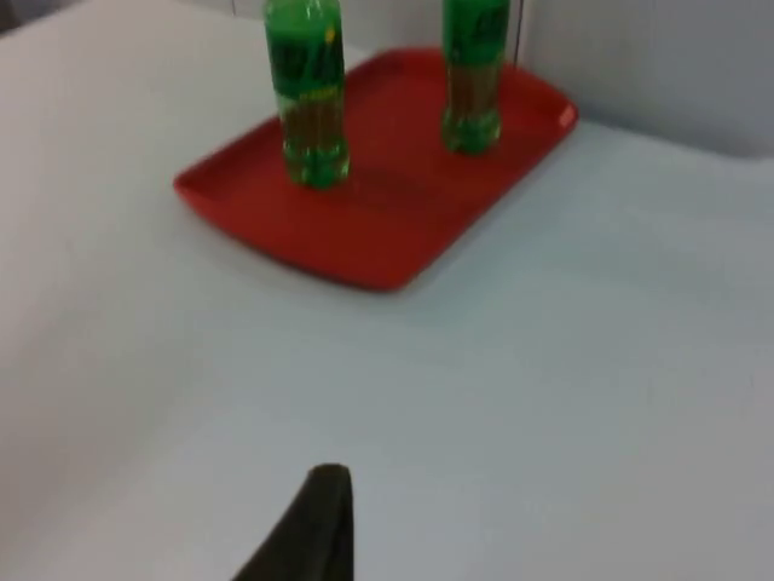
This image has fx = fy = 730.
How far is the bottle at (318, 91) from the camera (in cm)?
61.9
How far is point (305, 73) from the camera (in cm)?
60.0
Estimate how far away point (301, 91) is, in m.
0.613
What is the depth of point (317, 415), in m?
0.500
